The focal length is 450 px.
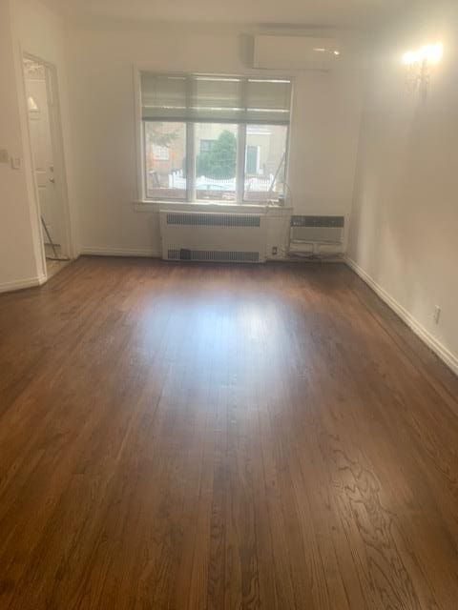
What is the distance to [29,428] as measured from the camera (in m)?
2.35

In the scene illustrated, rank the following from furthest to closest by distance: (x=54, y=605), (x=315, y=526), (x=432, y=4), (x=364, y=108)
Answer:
(x=364, y=108) > (x=432, y=4) > (x=315, y=526) > (x=54, y=605)

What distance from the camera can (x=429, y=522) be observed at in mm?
1815

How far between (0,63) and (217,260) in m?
2.99

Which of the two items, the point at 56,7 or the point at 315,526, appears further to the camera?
the point at 56,7

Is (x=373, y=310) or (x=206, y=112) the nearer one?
(x=373, y=310)

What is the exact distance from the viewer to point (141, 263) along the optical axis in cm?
559

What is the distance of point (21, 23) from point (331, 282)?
391 centimetres

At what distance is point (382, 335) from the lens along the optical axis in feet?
12.0

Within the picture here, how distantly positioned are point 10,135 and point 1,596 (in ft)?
12.5

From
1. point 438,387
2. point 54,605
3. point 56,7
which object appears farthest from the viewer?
point 56,7

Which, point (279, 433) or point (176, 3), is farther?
point (176, 3)

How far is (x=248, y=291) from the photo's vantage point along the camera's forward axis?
4711 millimetres

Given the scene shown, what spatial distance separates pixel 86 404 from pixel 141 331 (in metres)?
1.11

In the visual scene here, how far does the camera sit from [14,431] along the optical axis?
91.2 inches

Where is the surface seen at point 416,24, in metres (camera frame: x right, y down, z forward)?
(1.60, -2.40, 3.89)

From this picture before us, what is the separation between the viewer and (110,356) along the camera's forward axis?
318cm

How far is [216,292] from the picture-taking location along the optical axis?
4.64 metres

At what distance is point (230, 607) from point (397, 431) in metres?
1.34

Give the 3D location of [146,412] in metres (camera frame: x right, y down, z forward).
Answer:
(-0.46, 0.60, 2.53)

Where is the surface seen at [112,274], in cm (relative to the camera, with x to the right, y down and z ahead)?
(-131, -34, 511)

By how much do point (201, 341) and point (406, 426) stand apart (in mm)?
1583

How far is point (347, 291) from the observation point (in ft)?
15.8
